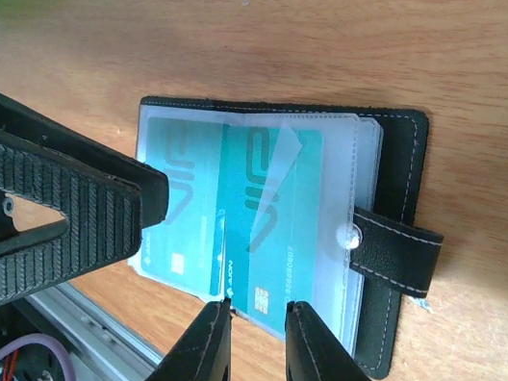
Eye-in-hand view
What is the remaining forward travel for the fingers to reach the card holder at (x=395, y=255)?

about 0.031 meters

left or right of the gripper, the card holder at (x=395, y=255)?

right

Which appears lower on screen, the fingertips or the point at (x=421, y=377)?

the point at (x=421, y=377)

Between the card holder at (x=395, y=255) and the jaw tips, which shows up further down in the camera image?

the jaw tips

